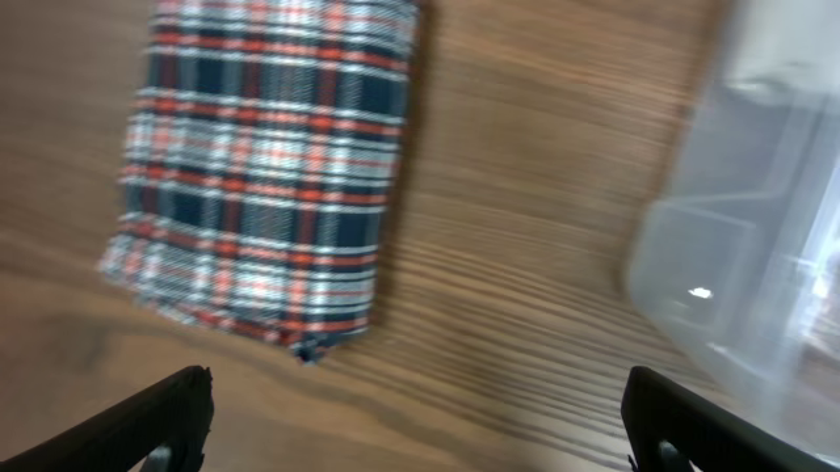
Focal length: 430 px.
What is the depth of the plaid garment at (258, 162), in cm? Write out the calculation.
Physical span ≈ 15.1 cm
Endpoints: (126, 138), (388, 186)
Span in the image = √((388 − 126)² + (186 − 138)²) = 266 px
Depth = focal length × physical span / span in the image = 430 × 15.1 / 266 = 24.4 cm
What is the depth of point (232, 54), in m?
0.221
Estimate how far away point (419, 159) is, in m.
0.273
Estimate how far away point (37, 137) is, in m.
0.272
